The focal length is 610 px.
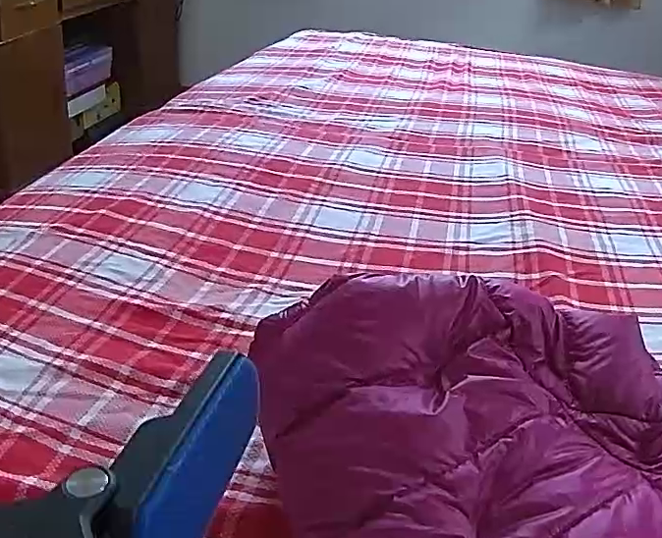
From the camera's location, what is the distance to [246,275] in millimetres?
551

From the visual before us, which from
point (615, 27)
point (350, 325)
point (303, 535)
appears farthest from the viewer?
point (615, 27)

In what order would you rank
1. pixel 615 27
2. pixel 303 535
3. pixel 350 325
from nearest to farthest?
1. pixel 303 535
2. pixel 350 325
3. pixel 615 27

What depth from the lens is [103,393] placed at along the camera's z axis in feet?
1.36

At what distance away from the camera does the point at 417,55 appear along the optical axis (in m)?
1.31

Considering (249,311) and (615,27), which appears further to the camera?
(615,27)

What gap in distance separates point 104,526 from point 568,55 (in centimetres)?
233.8

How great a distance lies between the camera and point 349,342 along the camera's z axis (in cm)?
34.8

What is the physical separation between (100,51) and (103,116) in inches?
9.53

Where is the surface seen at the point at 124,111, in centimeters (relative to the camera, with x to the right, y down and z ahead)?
(-84.1, -59.1, 226.7)

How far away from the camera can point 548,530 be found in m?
0.25

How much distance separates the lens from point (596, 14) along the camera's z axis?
1949 mm

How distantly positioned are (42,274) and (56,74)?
1510 mm

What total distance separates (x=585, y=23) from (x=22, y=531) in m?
2.34

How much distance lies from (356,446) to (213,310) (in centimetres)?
24.0

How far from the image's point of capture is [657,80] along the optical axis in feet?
4.22

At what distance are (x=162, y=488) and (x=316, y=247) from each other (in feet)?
1.68

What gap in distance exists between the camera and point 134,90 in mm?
2249

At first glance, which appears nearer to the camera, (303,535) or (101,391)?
(303,535)

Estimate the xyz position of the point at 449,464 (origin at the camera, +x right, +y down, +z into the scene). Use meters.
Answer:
(0.054, 0.097, 0.284)

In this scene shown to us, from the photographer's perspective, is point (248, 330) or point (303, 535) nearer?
point (303, 535)

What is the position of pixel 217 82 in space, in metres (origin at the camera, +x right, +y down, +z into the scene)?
(-0.219, -0.335, 1.080)

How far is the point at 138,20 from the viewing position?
210.6 centimetres
